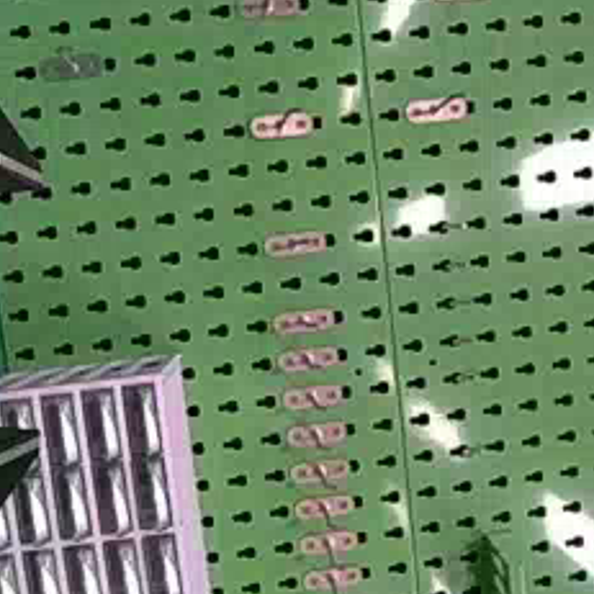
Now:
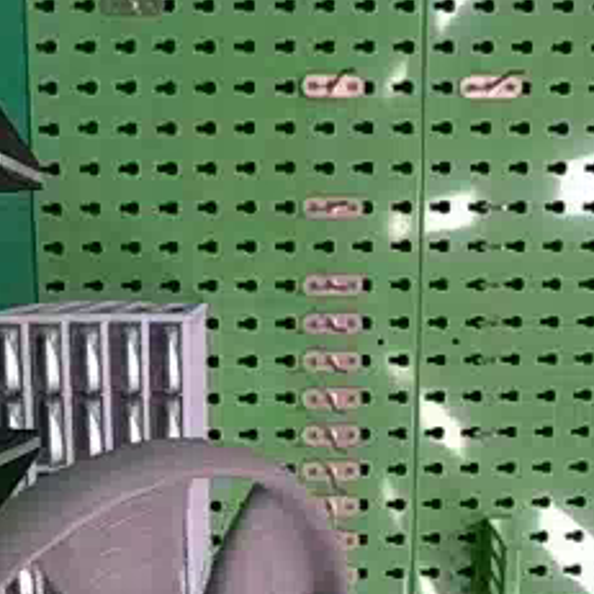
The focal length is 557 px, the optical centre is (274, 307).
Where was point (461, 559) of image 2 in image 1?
[465, 579]
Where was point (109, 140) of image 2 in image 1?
[64, 202]
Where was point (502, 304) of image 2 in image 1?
[474, 320]
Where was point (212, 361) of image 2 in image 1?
[192, 411]
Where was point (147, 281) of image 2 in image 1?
[118, 339]
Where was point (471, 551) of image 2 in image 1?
[475, 570]
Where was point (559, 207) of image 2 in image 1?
[517, 219]
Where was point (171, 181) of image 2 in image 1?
[130, 236]
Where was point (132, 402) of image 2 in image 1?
[113, 468]
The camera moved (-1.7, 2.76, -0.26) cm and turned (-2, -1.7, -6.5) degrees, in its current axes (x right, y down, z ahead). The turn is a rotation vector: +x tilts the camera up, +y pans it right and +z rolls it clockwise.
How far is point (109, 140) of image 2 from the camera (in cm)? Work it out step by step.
Same point in image 1: (64, 202)
Lens distortion: small
Corrected for the turn = (64, 202) rotated by (2, 1.7, 6.5) degrees = (95, 161)
Parallax in y = 161 - 140 = 21 px
Pixels from centre = 161 - 307 = -146 px
Depth = (focal length · move down - pixels from centre · move ahead) / parallax = (557 · 2.76 - (-146) · (-0.26)) / 21 = (1537.32 - 37.96) / 21 = 1499.36 / 21 = 71.4 cm
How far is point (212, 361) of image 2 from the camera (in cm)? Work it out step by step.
Same point in image 1: (192, 411)
Lens distortion: small
Corrected for the turn = (192, 411) rotated by (2, 1.7, 6.5) degrees = (199, 382)
Parallax in y = 382 - 361 = 21 px
Pixels from centre = 382 - 307 = 75 px
Depth = (focal length · move down - pixels from centre · move ahead) / parallax = (557 · 2.76 - 75 · (-0.26)) / 21 = (1537.32 - (-19.5)) / 21 = 1556.82 / 21 = 74.1 cm
